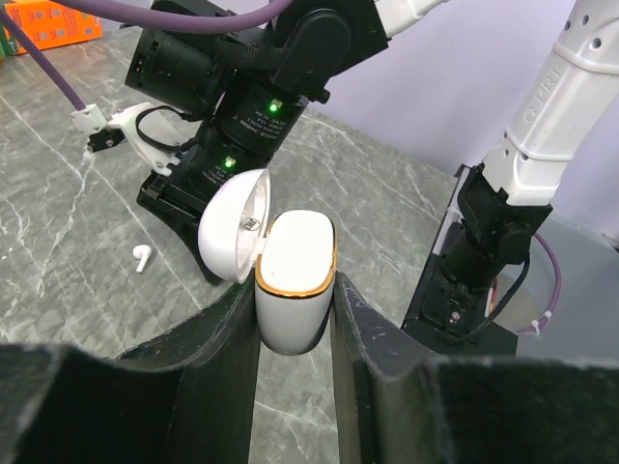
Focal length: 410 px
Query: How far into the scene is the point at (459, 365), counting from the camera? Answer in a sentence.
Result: The point at (459, 365) lies at roughly 3.5 cm from the camera.
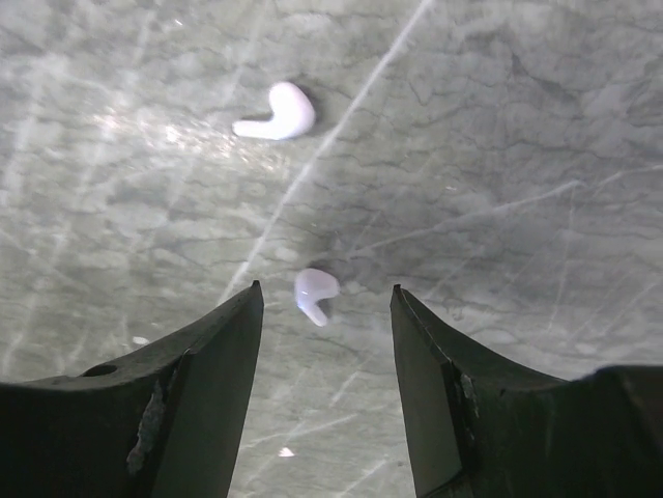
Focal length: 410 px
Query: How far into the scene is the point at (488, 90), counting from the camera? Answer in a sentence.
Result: The point at (488, 90) lies at roughly 14.1 cm from the camera.
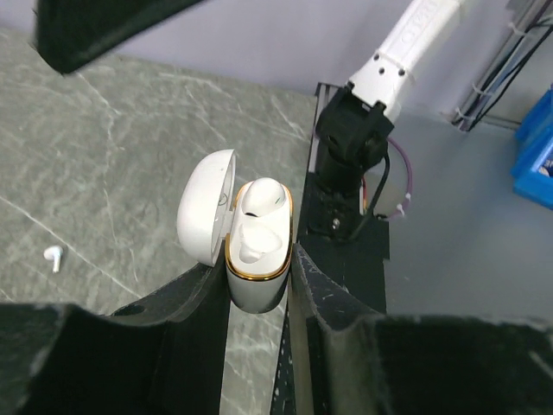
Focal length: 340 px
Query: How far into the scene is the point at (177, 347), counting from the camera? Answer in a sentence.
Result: The point at (177, 347) lies at roughly 6.1 cm from the camera.
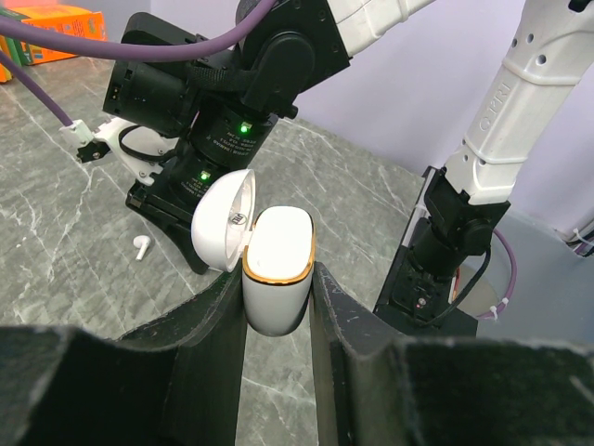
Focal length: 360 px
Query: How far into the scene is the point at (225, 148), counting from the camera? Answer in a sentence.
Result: The point at (225, 148) lies at roughly 28.1 cm from the camera.
